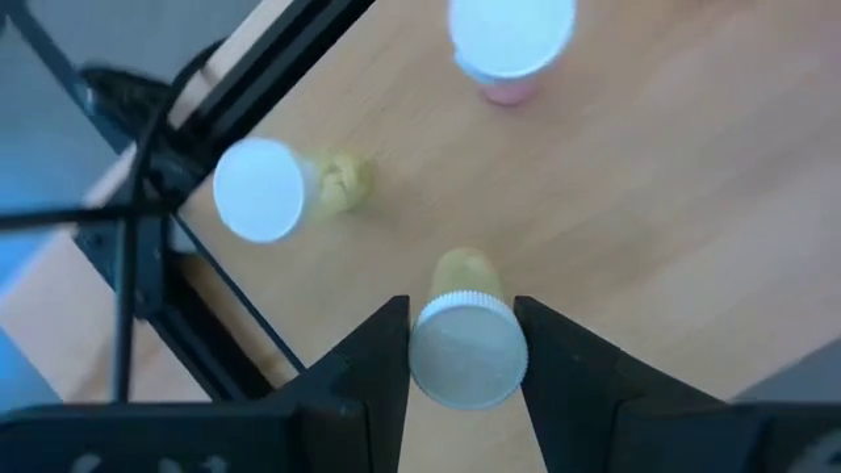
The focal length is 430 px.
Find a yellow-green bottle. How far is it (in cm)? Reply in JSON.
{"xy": [463, 344], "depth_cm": 9.1}
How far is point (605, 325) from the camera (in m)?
0.161
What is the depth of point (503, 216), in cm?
16.0
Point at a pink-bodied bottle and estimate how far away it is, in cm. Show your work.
Location: (511, 41)
Endpoints: (455, 53), (561, 53)
Size in the image = 561 - 455 = 106 px
True size ≈ 2.3 cm
Depth = focal length * true size / size in the image = 430 * 2.3 / 106 = 9.3 cm
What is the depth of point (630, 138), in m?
0.147
